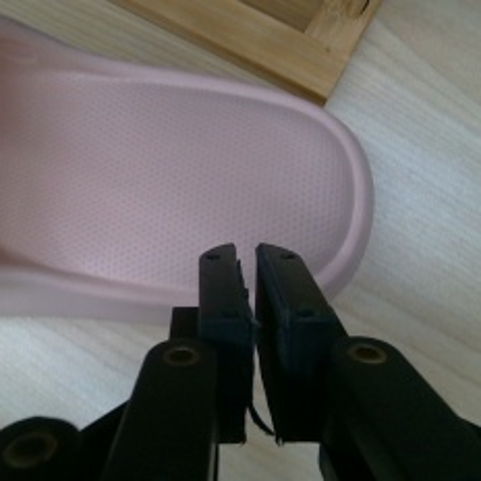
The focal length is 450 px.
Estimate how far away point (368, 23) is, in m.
0.176
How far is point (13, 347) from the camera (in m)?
0.172
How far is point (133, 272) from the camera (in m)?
0.146
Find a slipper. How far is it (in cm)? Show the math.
Position in the image: (15, 175)
Opposite edges: (70, 313), (72, 48)
Apparent size = sqrt((72 - 70)^2 + (313 - 48)^2) = 265 px
True size ≈ 9.0 cm
Distance from the camera = focal length * true size / apparent size = 450 * 9.0 / 265 = 15.3 cm
